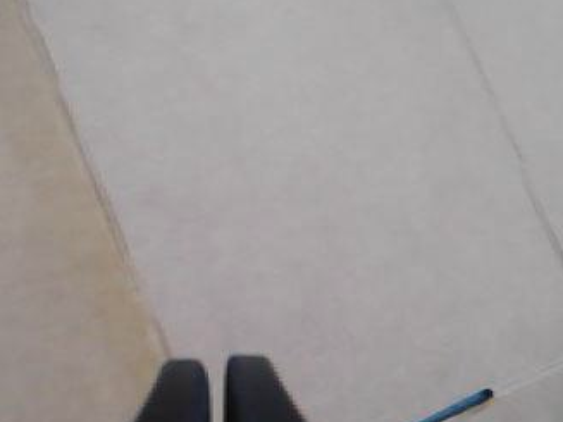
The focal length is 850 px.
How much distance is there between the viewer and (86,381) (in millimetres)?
289

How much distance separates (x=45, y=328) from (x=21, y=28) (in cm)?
10.9

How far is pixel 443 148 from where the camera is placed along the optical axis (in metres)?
0.364

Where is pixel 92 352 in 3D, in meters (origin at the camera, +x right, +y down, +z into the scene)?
(-0.066, 0.049, 0.291)

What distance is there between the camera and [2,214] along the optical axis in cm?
28.9

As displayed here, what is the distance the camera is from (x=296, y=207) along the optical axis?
33.3cm

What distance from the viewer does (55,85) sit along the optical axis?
0.999 ft

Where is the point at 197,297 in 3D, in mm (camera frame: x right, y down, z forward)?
(-31, 32, 310)

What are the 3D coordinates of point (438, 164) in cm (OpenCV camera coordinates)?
(6.5, -1.9, 36.1)

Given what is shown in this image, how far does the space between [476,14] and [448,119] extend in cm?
5.3

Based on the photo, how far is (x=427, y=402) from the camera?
0.338 metres

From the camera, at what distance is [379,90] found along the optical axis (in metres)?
0.358

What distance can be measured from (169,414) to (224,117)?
9.39 inches

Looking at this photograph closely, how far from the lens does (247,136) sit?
1.083ft

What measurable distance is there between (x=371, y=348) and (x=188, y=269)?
0.258 feet

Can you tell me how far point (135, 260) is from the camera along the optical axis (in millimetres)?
303

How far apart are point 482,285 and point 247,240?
4.08 inches

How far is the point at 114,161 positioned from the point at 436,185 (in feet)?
0.443
